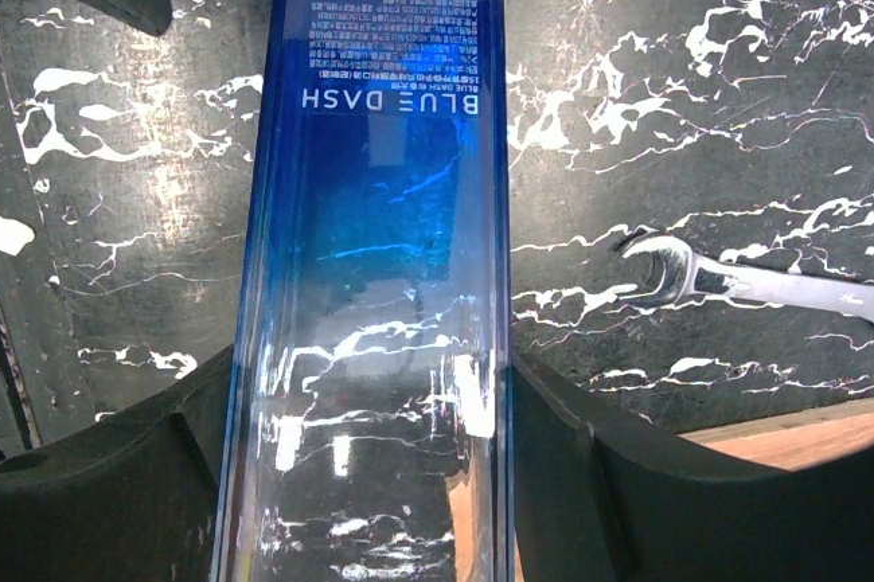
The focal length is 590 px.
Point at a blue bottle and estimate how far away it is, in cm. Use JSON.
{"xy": [366, 497], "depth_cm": 11.5}
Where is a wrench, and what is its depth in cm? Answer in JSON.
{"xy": [695, 276], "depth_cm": 31.7}
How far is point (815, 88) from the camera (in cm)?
29.5
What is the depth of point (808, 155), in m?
0.309
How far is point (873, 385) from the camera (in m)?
0.377
